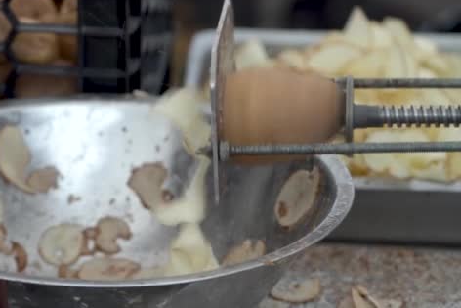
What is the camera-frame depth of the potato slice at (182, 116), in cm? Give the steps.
Edges: (167, 92), (210, 145)
Physical span across the view ≈ 5.3 cm
Span in the image = sqrt((210 - 167)^2 + (145 - 92)^2) = 68 px
Focal length ≈ 1660 px
Distance = focal length * physical span / span in the image = 1660 * 5.3 / 68 = 129.4 cm
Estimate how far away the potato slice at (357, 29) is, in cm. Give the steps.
Edges: (357, 5), (357, 44)
Physical span across the view ≈ 3.6 cm
Span in the image = 44 - 5 = 39 px
Distance = focal length * physical span / span in the image = 1660 * 3.6 / 39 = 153.2 cm
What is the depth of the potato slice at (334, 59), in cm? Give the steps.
Edges: (309, 54), (361, 54)
Physical span across the view ≈ 4.4 cm
Span in the image = 361 - 309 = 52 px
Distance = focal length * physical span / span in the image = 1660 * 4.4 / 52 = 140.5 cm
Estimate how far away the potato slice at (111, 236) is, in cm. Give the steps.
Edges: (111, 216), (111, 254)
Physical span across the view ≈ 3.0 cm
Span in the image = 254 - 216 = 38 px
Distance = focal length * physical span / span in the image = 1660 * 3.0 / 38 = 131.1 cm
